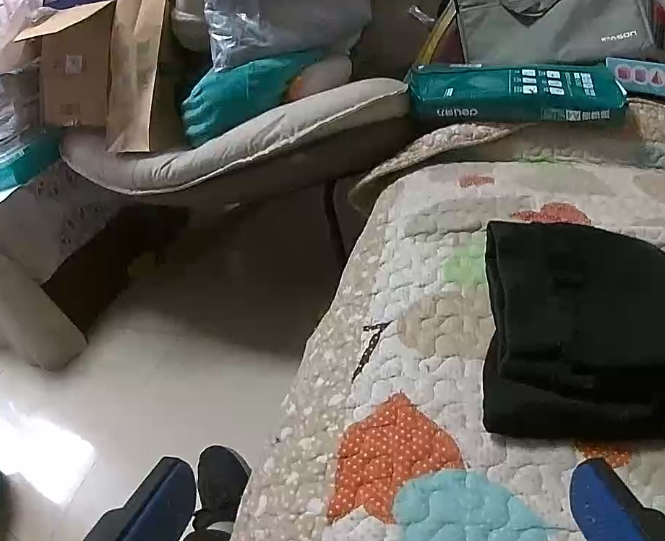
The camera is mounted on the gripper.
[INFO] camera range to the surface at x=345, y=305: 43.2 centimeters
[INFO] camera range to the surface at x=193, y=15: 76.0 centimeters
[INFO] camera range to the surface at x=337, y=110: 60.6 centimeters
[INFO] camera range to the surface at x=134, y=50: 69.3 centimeters
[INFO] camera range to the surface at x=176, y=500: 9.6 centimeters
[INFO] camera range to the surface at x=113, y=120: 76.1 centimeters
